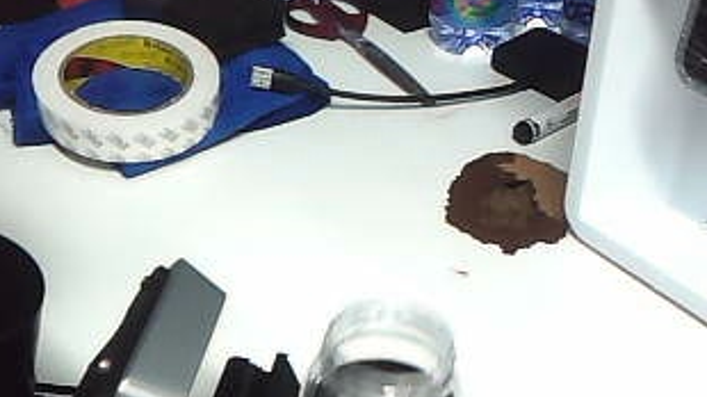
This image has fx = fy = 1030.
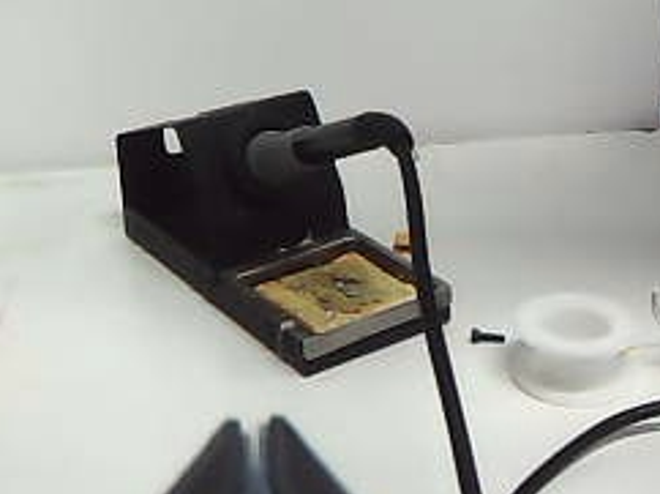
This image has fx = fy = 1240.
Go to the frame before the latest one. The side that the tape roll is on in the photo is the left.
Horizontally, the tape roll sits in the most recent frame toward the right.
